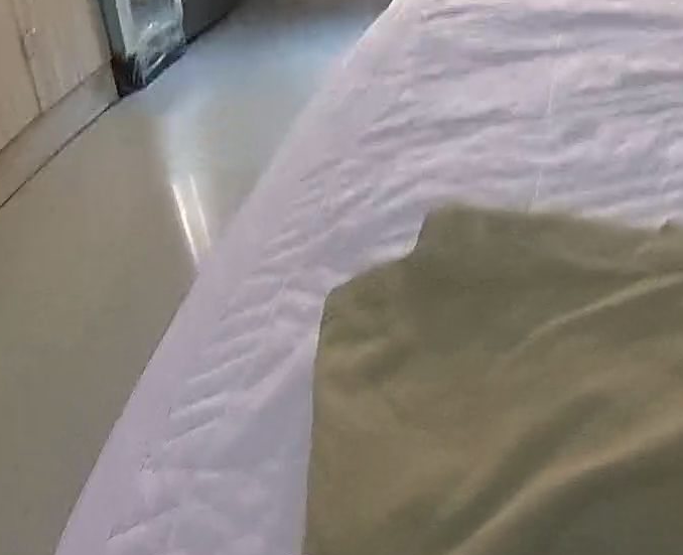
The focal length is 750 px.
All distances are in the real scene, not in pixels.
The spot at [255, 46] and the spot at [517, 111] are 1997 mm apart.
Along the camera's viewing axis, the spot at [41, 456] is 1014 mm out.
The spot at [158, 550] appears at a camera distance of 278 mm.
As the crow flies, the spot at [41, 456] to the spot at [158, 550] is 833 mm.
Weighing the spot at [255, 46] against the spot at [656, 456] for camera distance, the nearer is the spot at [656, 456].
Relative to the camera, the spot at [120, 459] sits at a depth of 326 mm.
